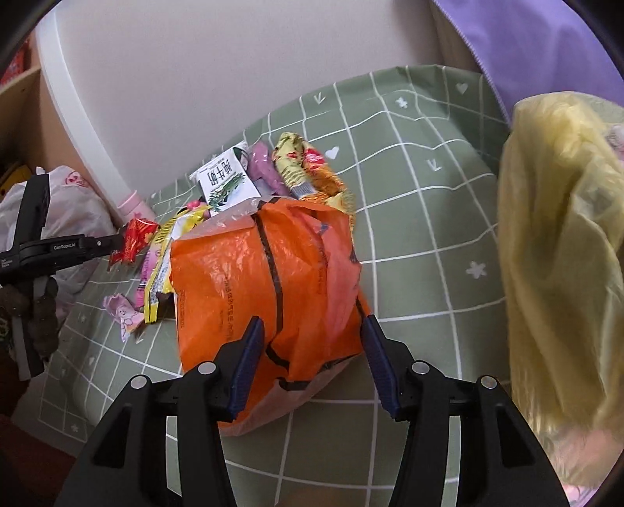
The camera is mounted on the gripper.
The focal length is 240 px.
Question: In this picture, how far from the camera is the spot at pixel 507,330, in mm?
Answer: 103 millimetres

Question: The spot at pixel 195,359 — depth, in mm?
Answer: 105 millimetres

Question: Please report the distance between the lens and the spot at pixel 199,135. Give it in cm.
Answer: 31.8 centimetres

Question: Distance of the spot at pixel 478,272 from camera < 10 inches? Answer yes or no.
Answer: yes

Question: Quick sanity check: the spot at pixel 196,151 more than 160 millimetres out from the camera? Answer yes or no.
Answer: yes

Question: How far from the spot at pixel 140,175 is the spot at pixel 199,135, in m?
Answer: 0.184 metres

